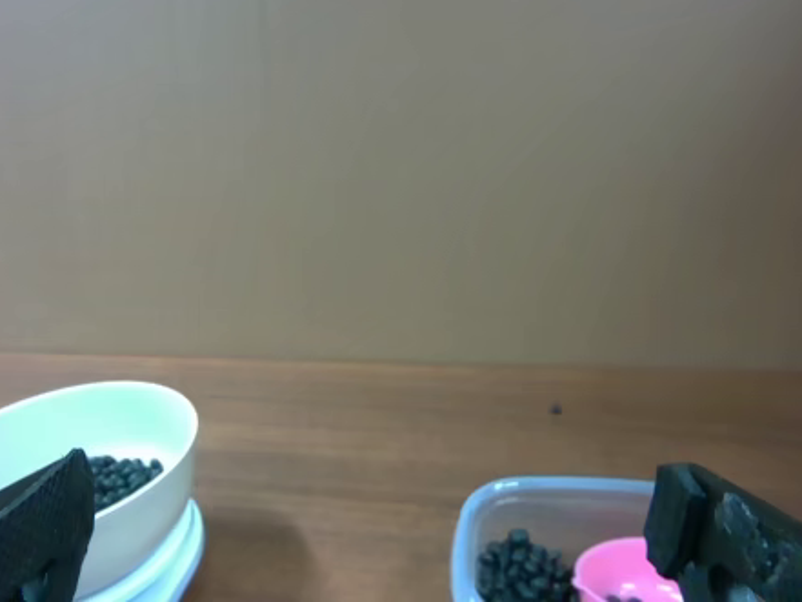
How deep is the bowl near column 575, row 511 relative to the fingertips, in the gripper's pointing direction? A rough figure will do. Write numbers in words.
Seven inches

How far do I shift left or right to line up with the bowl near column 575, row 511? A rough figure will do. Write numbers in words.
Right by four inches

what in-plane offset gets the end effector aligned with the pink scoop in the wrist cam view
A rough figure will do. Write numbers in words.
Right by five inches, down by eight inches

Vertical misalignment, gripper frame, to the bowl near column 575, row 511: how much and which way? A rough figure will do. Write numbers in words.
Down by eight inches

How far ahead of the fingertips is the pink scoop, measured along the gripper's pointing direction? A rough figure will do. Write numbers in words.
Six inches

